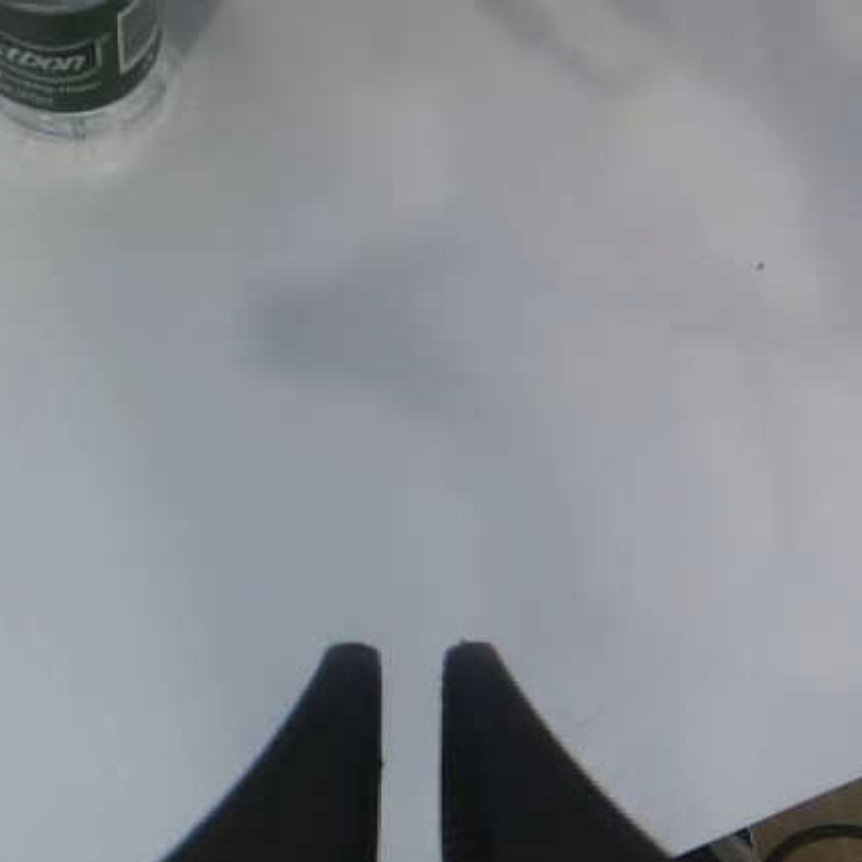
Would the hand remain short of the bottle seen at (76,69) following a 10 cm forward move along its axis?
Yes

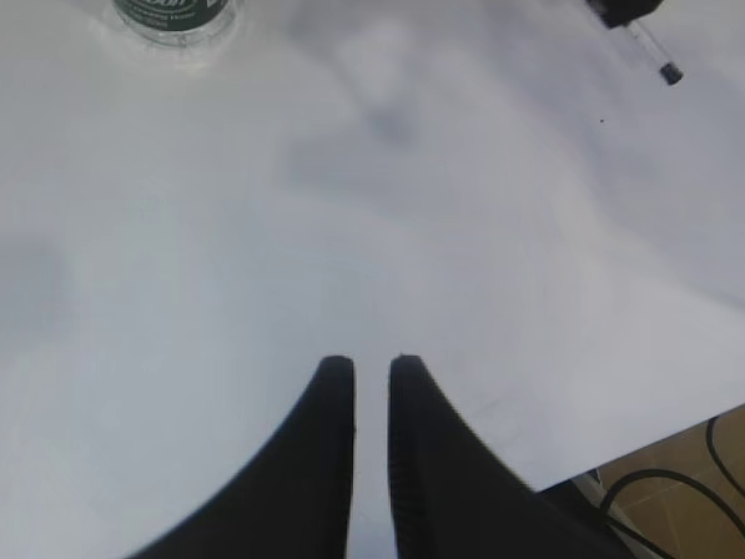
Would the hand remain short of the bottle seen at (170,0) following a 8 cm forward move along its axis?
Yes

